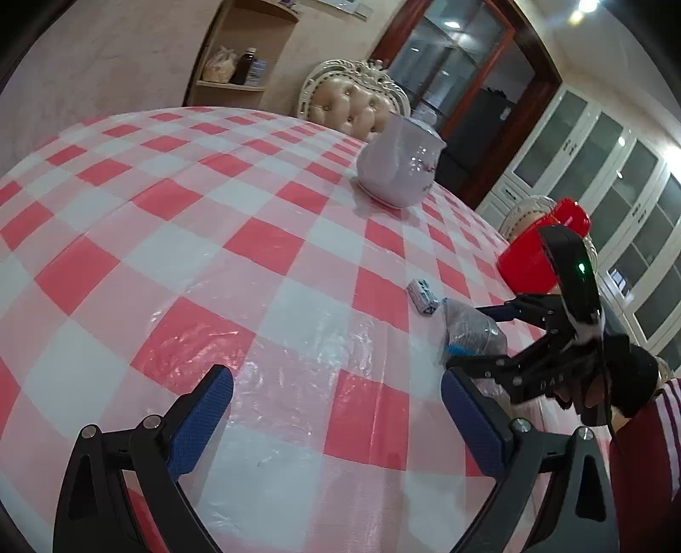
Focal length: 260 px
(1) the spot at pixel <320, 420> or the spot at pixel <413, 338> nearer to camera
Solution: The spot at pixel <320, 420> is nearer.
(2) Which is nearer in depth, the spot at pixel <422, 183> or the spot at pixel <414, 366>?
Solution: It looks like the spot at pixel <414, 366> is nearer.
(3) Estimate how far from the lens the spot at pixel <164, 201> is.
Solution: Approximately 18.6 cm.
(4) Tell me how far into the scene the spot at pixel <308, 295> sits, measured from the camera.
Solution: Roughly 19.0 cm from the viewpoint.
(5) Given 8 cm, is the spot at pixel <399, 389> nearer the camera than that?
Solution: no
